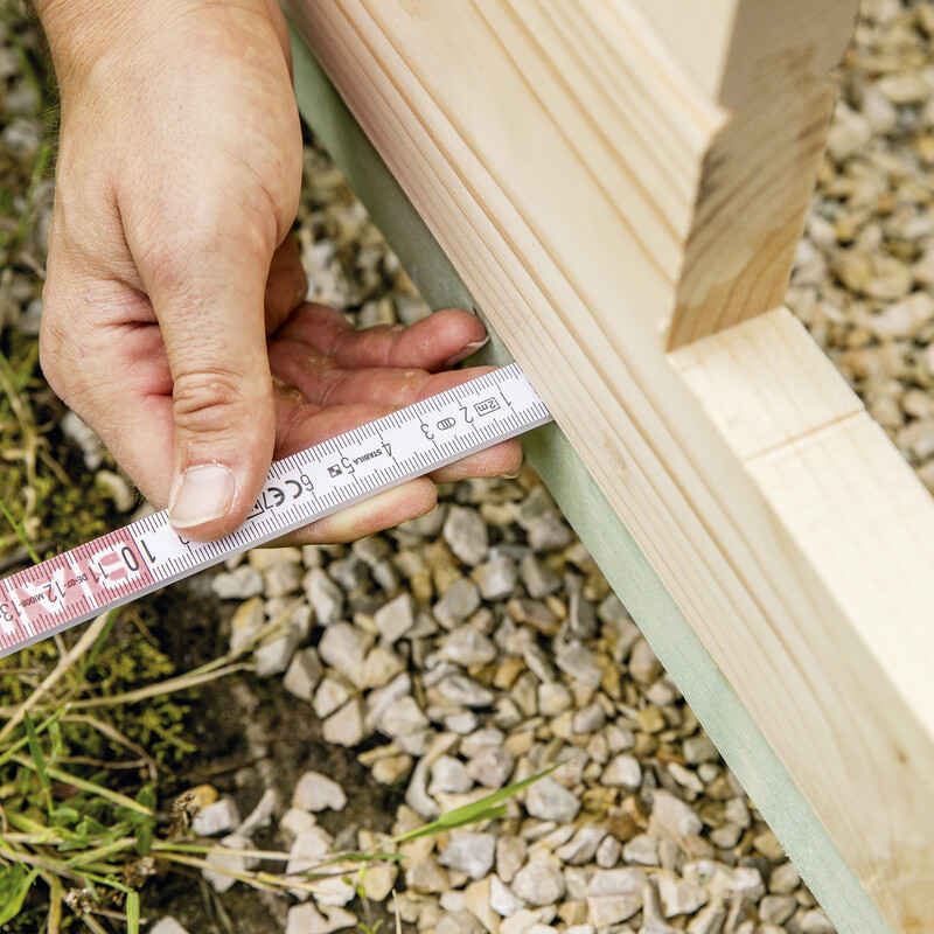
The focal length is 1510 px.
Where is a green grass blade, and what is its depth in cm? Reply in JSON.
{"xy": [473, 810], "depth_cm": 40.1}
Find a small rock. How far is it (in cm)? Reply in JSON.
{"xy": [538, 884], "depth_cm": 42.3}
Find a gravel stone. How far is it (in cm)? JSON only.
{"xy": [344, 650], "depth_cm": 46.3}
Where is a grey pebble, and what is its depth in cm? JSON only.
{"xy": [551, 801], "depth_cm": 43.5}
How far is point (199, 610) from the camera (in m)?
0.48
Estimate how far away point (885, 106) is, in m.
0.58
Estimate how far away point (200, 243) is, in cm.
38.0
